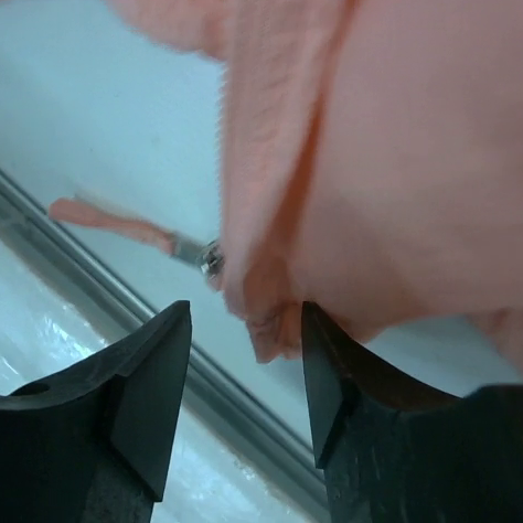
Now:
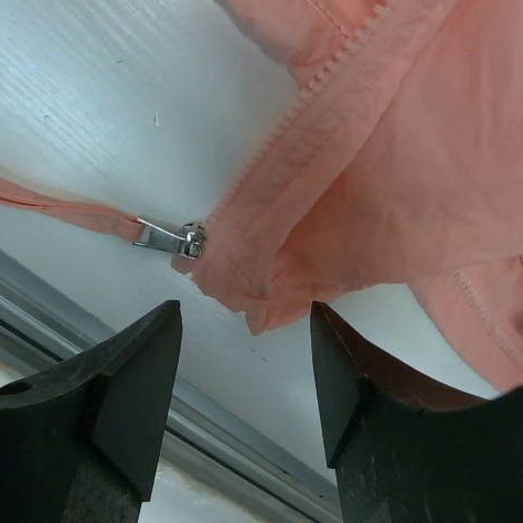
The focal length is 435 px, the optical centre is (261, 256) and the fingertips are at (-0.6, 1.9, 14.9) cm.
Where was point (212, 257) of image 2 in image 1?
[229, 274]
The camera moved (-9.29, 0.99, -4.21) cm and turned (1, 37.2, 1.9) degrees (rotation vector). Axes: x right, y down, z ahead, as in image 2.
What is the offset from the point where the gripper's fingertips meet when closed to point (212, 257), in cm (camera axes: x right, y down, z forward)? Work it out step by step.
In image 1: (229, 274)
Lens distortion: small
With the camera's turn undone = (229, 274) rotated by (-1, -37.2, -1.9) degrees = (-122, 296)
Parallax in x = -122 - 212 = -334 px
Pixels from centre = -122 - 261 = -383 px
Depth = (focal length * move right - pixels from centre * move ahead) / parallax = (435 * (-9.29) - (-383) * (-4.21)) / (-334) = (-4041.15 - 1612.43) / (-334) = -5653.58 / (-334) = 16.9 cm
Right of the camera = (x - centre x) * depth / focal length = (212 - 261) * 16.9 / 435 = -1.9 cm
Down from the camera = (y - centre y) * depth / focal length = (257 - 256) * 16.9 / 435 = 0.0 cm
Offset = (right, down, depth) - fingertips = (-1.9, 0.0, 16.9) - (-0.6, 1.9, 14.9) = (-1.3, -1.9, 2.0) cm
Between the fingers? no
